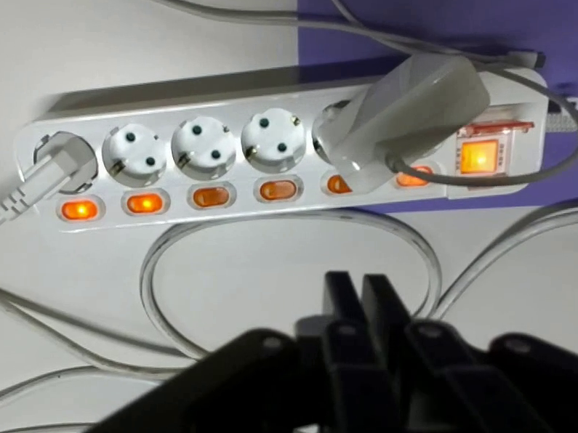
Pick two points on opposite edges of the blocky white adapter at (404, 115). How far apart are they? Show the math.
Real size ≈ 7.3 cm
Edges: (328, 162), (477, 71)
Size in pixels = √((477 - 328)² + (162 - 71)²) = 175 px
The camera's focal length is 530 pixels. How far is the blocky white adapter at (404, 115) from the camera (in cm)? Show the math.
Distance from the camera = focal length × real size / size in pixels = 530 × 7.3 / 175 = 22.1 cm
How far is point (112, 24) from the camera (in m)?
0.324
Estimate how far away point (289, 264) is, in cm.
39.2
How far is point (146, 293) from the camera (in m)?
0.396
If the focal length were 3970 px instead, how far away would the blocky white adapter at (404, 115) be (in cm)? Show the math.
Distance from the camera = focal length × real size / size in pixels = 3970 × 7.3 / 175 = 165.6 cm
